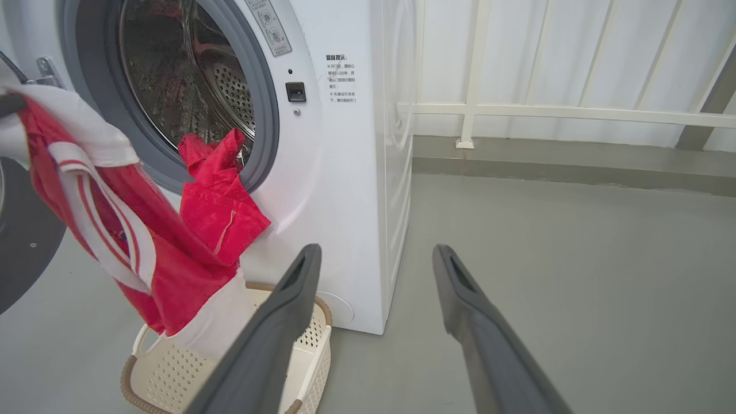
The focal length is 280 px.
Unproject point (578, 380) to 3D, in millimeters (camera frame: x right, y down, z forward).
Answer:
(393, 280, 504)

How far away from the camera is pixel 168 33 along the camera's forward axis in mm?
592

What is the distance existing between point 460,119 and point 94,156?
1.291 m

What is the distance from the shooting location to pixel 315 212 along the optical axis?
421 millimetres

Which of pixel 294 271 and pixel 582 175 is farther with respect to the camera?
pixel 582 175

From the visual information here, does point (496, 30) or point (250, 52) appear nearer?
point (250, 52)

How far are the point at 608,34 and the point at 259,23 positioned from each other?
118.0cm

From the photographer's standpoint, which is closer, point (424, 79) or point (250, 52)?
point (250, 52)

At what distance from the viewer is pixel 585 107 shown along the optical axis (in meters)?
1.053

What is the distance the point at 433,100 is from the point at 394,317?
0.995 meters

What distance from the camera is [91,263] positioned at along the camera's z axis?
0.869 m

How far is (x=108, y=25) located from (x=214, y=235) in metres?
0.366

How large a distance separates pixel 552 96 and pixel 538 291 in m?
0.857

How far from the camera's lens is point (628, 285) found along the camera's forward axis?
67.0 cm

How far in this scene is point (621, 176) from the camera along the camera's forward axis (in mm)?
1008

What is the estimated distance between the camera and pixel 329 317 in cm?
47.6

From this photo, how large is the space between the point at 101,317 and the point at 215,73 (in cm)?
70.1

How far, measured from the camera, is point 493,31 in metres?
1.035

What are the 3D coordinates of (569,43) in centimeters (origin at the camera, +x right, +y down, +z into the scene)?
(73.7, -67.5, 98.0)

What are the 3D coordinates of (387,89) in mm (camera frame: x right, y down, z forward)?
(27, -181, 361)

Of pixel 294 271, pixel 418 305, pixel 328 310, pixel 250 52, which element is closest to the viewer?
pixel 294 271

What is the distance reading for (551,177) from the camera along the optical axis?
108.4 cm

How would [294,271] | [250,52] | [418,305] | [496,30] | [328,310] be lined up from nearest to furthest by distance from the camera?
[294,271]
[250,52]
[328,310]
[418,305]
[496,30]
